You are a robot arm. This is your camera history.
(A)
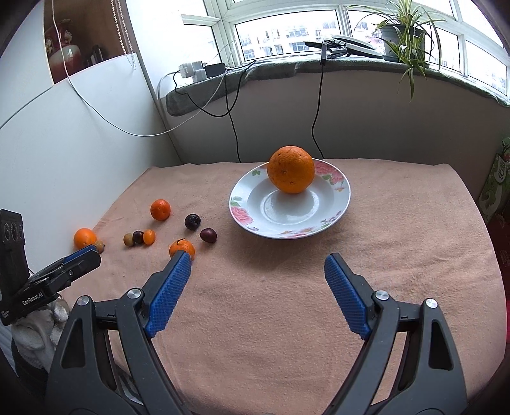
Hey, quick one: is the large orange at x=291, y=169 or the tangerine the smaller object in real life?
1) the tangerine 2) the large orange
1)

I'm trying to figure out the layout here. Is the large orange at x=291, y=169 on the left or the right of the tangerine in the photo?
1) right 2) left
1)

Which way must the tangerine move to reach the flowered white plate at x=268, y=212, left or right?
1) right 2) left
1)

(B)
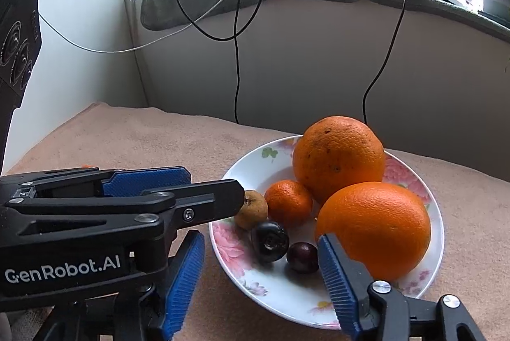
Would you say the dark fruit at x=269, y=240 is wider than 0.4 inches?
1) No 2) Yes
2)

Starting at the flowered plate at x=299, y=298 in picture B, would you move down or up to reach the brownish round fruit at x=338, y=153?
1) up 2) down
1)

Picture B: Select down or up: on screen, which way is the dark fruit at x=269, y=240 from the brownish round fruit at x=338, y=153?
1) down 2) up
1)

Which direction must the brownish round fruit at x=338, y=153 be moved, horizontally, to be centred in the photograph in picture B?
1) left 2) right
1)

